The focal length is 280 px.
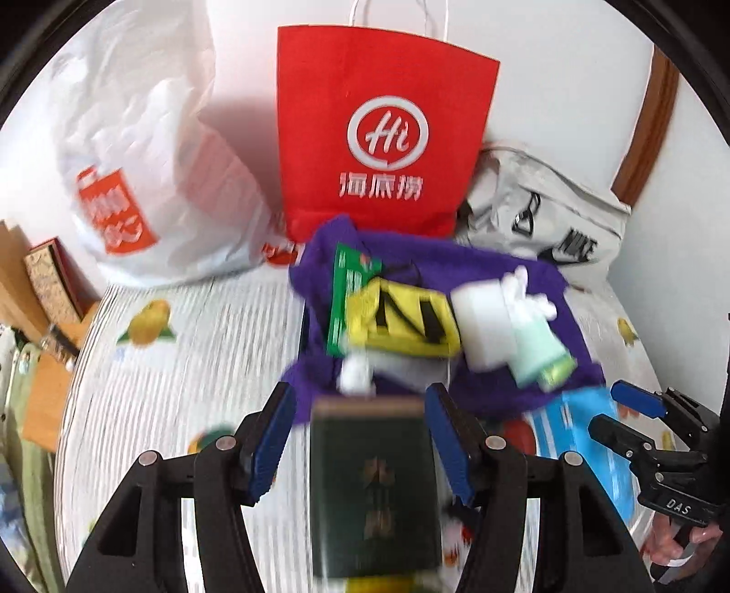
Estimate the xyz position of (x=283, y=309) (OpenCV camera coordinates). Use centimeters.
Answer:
(-8.2, -0.8, 29.0)

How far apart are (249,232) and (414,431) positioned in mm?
266

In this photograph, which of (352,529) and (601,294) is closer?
(352,529)

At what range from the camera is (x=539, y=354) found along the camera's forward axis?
0.822 ft

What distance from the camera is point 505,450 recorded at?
0.228ft

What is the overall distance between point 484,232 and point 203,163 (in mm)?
363

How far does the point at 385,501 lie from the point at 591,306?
0.47 metres

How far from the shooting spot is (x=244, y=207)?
0.885 feet

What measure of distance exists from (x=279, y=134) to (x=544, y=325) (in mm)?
350

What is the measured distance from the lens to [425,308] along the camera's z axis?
26.6cm

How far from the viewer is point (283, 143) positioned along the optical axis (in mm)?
244

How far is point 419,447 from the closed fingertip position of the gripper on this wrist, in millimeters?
68

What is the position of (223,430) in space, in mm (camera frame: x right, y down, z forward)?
(-118, 97, 207)

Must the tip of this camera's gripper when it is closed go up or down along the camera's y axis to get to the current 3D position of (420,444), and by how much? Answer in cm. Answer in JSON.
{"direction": "down", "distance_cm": 4.6}

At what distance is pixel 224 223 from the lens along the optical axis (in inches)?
9.80

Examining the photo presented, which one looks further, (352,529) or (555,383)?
(555,383)

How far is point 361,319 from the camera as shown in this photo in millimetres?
226

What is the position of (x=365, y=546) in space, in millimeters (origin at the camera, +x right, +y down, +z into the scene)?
(3, 131, 120)

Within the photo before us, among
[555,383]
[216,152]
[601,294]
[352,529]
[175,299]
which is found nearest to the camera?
[352,529]

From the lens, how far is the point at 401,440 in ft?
0.53

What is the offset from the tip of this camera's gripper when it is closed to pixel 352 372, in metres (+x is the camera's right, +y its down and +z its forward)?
(-0.006, 0.012, 0.101)

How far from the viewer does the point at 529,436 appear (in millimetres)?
229

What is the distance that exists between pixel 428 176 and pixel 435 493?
0.31 meters

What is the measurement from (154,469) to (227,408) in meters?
0.18

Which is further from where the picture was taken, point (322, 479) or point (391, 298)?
point (391, 298)

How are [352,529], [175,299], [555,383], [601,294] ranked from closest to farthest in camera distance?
[352,529] < [555,383] < [175,299] < [601,294]

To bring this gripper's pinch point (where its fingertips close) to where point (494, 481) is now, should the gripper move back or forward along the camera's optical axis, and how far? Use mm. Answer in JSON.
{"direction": "back", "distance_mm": 70}
